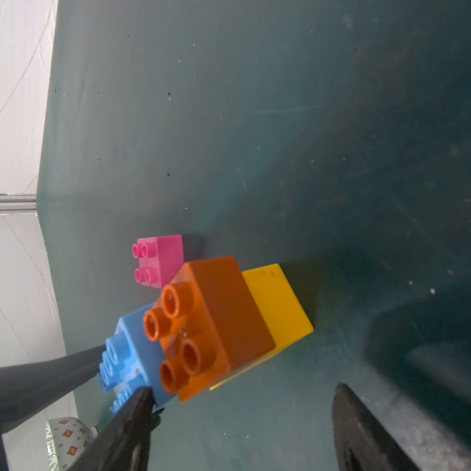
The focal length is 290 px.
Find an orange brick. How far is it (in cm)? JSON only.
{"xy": [203, 320], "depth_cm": 8.2}
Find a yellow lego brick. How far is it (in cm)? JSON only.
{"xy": [288, 324], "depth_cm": 11.7}
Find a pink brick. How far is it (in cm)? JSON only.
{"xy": [158, 251], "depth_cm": 18.9}
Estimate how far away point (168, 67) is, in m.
0.198
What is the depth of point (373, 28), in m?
0.096
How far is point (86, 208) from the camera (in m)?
0.381
